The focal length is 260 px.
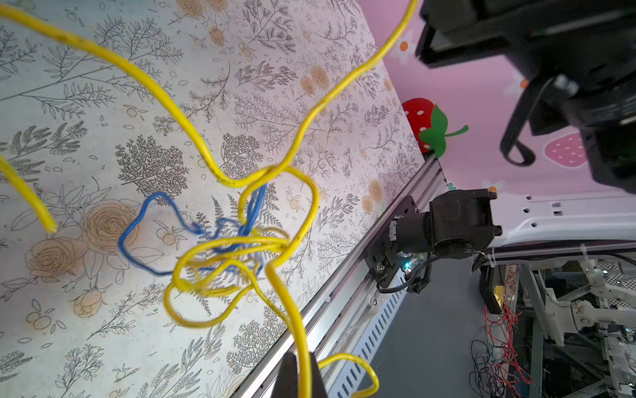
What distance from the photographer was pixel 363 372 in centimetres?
34.7

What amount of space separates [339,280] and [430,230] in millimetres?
163

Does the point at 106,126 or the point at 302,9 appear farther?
the point at 302,9

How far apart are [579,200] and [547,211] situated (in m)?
0.035

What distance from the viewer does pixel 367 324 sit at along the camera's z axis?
0.375 m

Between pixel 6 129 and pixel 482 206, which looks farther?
pixel 482 206

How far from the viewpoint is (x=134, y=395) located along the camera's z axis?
0.181 metres

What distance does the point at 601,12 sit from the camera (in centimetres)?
9.3

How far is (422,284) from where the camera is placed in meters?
0.487

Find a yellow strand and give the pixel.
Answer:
[303, 347]

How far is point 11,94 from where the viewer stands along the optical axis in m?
0.177

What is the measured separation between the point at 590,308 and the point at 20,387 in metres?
1.500

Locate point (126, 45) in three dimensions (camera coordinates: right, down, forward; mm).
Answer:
(-183, -136, 241)

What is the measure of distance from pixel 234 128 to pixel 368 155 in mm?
263

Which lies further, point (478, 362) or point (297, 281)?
point (478, 362)

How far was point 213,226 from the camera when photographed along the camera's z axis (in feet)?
0.839

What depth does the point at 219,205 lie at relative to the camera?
0.871 feet

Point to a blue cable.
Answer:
(130, 232)

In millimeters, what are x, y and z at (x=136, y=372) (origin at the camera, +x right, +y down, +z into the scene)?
(-145, 129, 185)
